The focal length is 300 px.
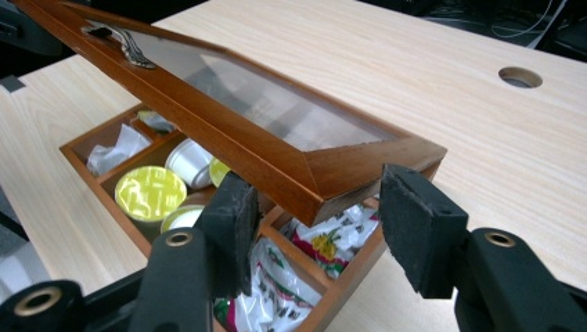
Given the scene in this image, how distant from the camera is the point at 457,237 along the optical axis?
0.068m

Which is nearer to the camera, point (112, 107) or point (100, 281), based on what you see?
point (100, 281)

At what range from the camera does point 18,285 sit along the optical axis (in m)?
0.301

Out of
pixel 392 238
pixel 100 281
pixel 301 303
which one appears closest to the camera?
pixel 392 238

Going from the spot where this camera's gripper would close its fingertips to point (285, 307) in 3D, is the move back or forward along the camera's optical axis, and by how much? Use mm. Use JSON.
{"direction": "forward", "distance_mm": 76}

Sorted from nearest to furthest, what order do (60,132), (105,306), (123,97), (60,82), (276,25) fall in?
1. (105,306)
2. (60,132)
3. (123,97)
4. (60,82)
5. (276,25)

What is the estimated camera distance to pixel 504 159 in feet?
0.977

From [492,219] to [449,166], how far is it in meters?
0.062

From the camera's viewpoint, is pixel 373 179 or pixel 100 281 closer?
pixel 373 179

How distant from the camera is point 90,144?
275 millimetres

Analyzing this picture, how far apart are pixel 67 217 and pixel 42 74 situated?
299mm

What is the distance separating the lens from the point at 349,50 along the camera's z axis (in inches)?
17.56

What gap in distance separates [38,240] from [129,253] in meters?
0.088

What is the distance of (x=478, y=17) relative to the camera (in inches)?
66.98

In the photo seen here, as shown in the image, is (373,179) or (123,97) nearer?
(373,179)

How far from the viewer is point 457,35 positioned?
465 millimetres

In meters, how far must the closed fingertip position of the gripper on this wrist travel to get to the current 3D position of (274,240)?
0.092

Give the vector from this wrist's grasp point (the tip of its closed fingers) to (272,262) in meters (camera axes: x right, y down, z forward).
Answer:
(-0.023, 0.057, 0.087)

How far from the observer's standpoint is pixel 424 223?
0.070 metres

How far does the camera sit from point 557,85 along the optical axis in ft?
1.222

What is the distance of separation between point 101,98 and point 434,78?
437 mm

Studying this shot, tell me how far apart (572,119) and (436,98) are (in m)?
0.142

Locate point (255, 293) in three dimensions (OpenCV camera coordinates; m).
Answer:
(-0.023, 0.079, 0.184)

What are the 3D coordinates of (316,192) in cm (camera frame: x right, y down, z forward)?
(0.6, 0.7, 7.6)

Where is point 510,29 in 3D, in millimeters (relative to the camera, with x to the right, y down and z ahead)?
(1187, -744, 1631)

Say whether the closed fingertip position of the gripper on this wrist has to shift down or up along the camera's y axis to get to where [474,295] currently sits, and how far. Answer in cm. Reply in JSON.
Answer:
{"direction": "down", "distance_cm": 2.1}

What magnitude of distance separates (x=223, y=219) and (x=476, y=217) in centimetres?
25.8
